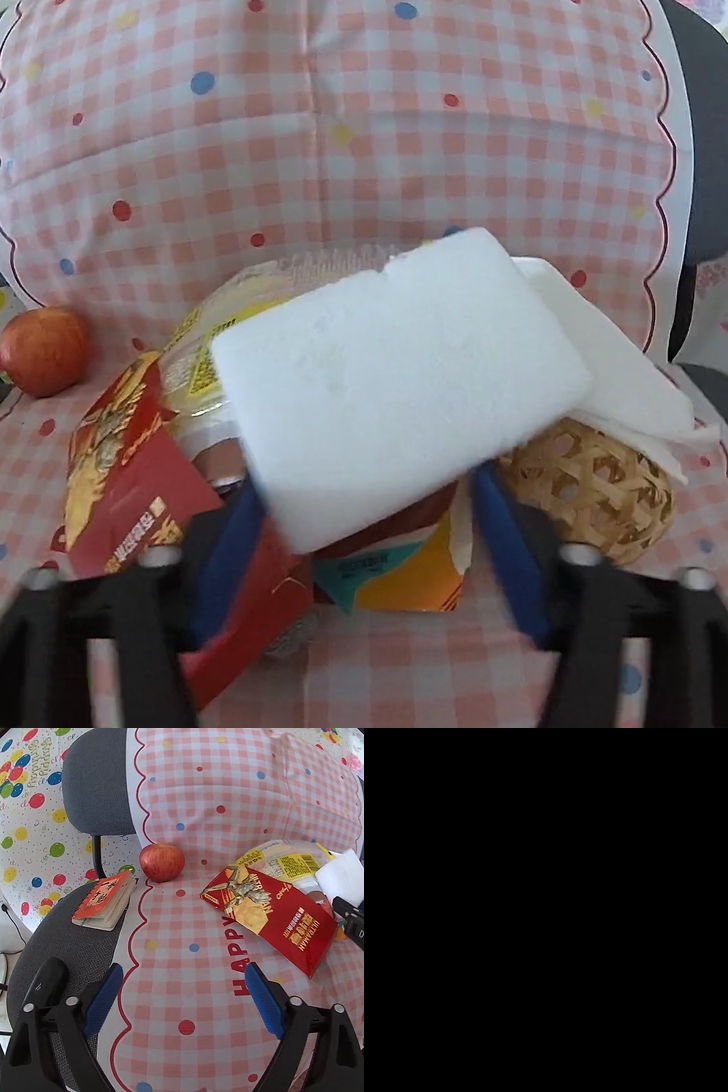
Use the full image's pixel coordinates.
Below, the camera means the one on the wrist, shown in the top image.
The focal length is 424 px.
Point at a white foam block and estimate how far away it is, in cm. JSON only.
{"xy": [396, 382], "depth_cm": 11.0}
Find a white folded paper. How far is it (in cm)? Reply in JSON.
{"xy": [623, 369], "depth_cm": 15.8}
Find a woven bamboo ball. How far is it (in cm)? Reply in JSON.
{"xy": [588, 491], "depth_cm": 12.6}
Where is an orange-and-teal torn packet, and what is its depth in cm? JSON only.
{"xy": [402, 578], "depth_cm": 14.7}
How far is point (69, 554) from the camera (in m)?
0.136
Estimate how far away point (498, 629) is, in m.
0.141
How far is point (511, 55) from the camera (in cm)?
21.2
